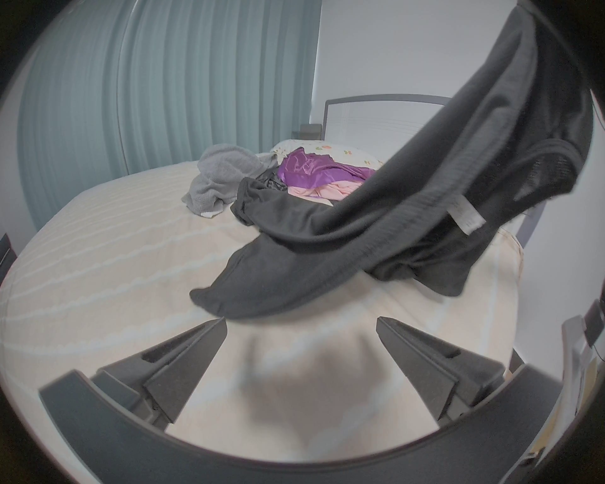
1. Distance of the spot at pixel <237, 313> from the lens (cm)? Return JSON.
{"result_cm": 14.3}
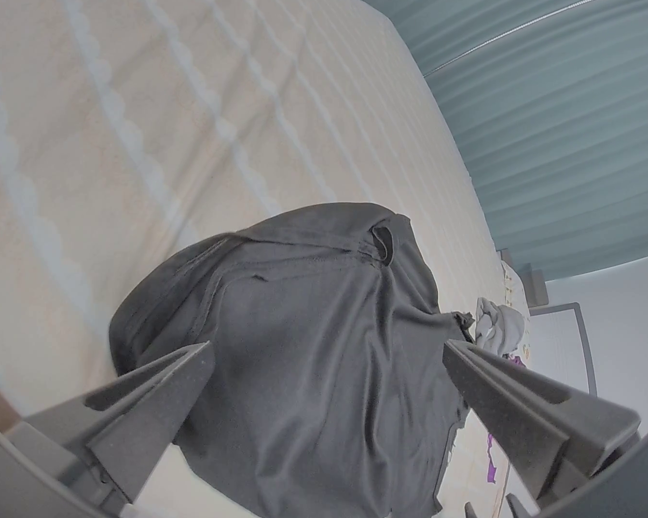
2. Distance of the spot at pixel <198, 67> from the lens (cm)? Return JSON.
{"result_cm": 16.3}
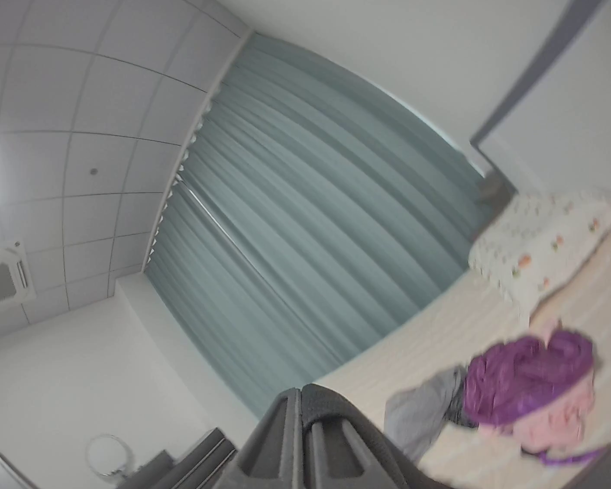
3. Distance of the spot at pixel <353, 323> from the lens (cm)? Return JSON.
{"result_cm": 165.0}
